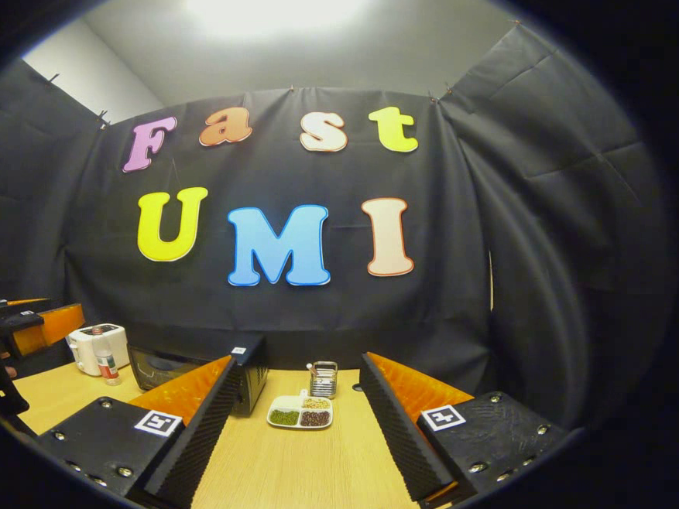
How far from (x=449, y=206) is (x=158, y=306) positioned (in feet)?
3.852

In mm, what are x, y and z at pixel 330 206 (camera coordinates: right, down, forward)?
(-28, -180, 815)

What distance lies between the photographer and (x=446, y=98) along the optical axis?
870mm

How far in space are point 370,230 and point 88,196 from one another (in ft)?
4.391

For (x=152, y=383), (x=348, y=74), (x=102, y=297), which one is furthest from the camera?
(x=348, y=74)

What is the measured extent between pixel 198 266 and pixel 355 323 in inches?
23.02

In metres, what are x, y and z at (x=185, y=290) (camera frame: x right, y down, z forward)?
(-0.540, 0.148, 0.747)

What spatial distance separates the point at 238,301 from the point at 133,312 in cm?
48.9

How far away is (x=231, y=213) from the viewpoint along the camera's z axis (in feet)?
2.559

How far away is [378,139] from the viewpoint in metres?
0.864

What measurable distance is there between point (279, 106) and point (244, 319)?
964mm

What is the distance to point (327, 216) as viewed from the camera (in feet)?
2.664

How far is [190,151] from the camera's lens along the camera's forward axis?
785 mm

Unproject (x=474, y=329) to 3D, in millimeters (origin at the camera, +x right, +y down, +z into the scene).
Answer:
(528, 314, 802)

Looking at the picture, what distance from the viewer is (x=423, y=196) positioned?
2.801 feet

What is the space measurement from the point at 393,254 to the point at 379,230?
99 mm

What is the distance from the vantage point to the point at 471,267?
0.821 m

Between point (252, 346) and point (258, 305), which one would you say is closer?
point (252, 346)

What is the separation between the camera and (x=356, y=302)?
801 millimetres

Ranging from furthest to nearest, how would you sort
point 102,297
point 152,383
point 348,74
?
point 348,74 > point 102,297 > point 152,383

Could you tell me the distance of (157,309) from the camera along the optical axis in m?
0.730

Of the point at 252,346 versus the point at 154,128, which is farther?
the point at 154,128

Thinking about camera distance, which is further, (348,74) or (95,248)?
(348,74)
